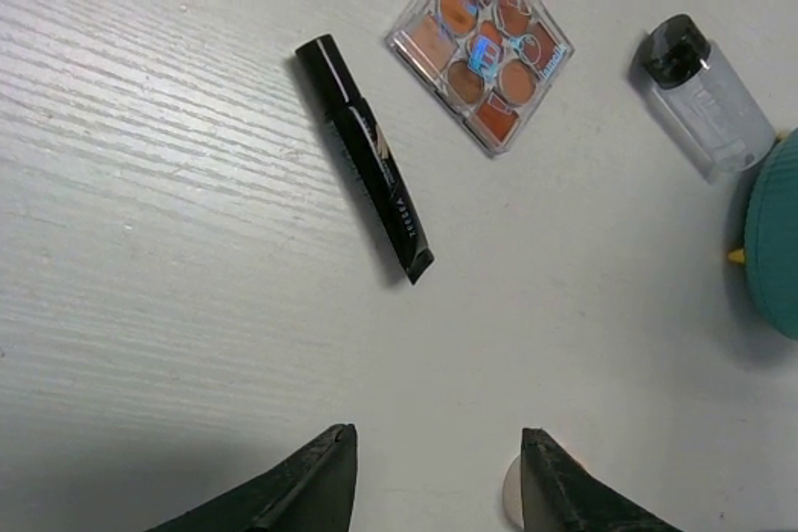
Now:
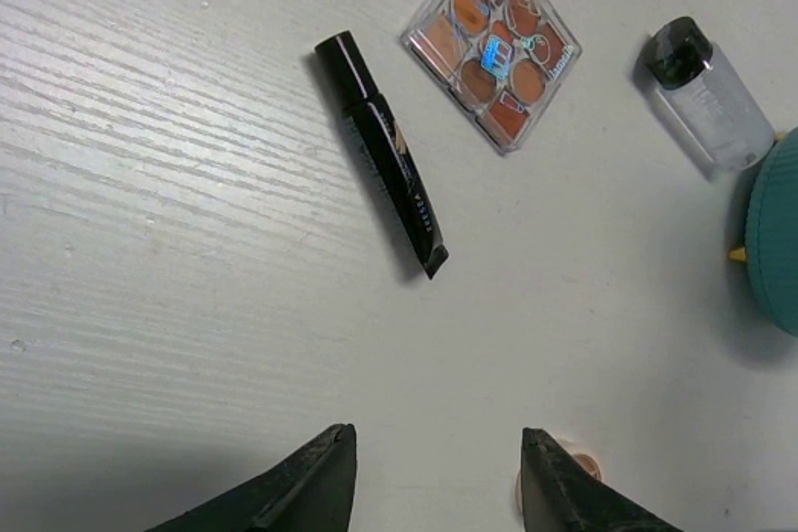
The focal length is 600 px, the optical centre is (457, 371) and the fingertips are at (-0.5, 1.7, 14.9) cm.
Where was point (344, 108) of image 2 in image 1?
[326, 112]
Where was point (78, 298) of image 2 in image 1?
[56, 304]
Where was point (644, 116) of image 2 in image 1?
[641, 116]
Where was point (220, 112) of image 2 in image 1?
[199, 116]
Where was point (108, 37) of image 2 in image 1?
[85, 42]
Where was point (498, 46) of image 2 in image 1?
[486, 47]
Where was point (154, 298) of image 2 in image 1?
[133, 303]
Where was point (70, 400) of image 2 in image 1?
[50, 404]
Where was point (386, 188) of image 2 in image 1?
[368, 193]
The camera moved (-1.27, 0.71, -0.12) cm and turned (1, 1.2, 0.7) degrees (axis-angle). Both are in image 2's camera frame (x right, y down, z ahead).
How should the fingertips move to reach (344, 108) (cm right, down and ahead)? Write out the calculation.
Match in image 1: (326, 112)
Lens distortion: small
Corrected for the turn = (326, 112) rotated by (-1, -1.2, -0.7) degrees = (311, 125)
Parallax in x = 311 - 344 = -33 px
Pixels from centre = 311 - 457 = -146 px
Depth = (focal length · move right - pixels from centre · move ahead) / parallax = (600 · (-1.27) - (-146) · (-0.12)) / (-33) = (-762 - 17.52) / (-33) = -779.52 / (-33) = 23.6 cm
Right of the camera = (x - centre x) · depth / focal length = (344 - 457) · 23.6 / 600 = -4.4 cm
Down from the camera = (y - centre y) · depth / focal length = (108 - 371) · 23.6 / 600 = -10.3 cm
From the fingertips = (right, down, depth) - fingertips = (-4.4, -10.3, 23.6) - (-0.5, 1.7, 14.9) = (-3.9, -12.0, 8.7) cm
If I closed now, would that point be between the fingertips? no
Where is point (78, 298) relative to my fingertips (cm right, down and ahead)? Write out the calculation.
Match in image 1: (56, 304)
Lens distortion: small
Corrected for the turn = (56, 304) rotated by (-1, -1.2, -0.7) degrees = (38, 319)
Parallax in x = 38 - 78 = -40 px
Pixels from centre = 38 - 457 = -419 px
Depth = (focal length · move right - pixels from centre · move ahead) / parallax = (600 · (-1.27) - (-419) · (-0.12)) / (-40) = (-762 - 50.28) / (-40) = -812.28 / (-40) = 20.3 cm
Right of the camera ≈ -13.0 cm
Down from the camera ≈ -2.5 cm
From the fingertips = (right, down, depth) - fingertips = (-13.0, -2.5, 20.3) - (-0.5, 1.7, 14.9) = (-12.5, -4.2, 5.4) cm
If I closed now, would that point be between the fingertips? no
